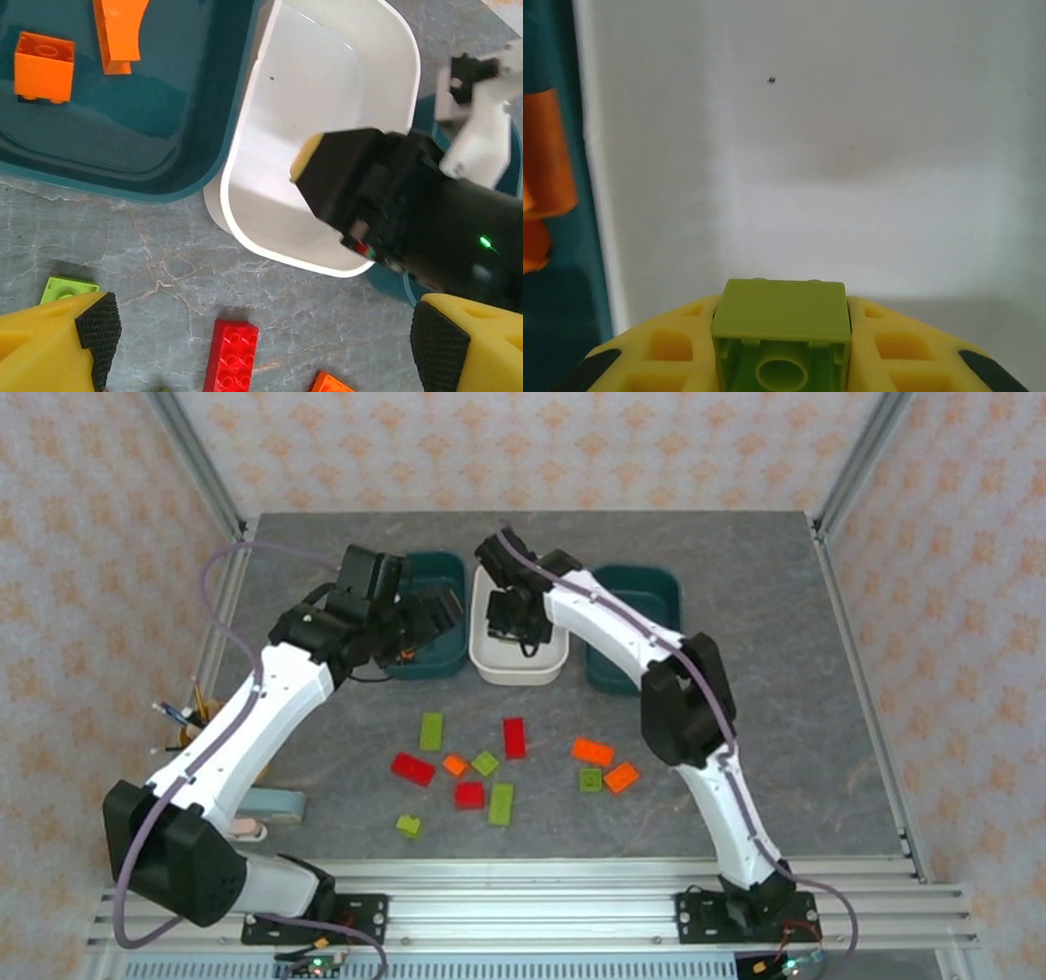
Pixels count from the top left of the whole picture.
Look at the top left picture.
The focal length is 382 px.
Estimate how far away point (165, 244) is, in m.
0.29
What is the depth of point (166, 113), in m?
0.30
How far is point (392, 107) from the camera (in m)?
0.36
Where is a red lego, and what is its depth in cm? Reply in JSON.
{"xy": [231, 359], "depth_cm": 29.4}
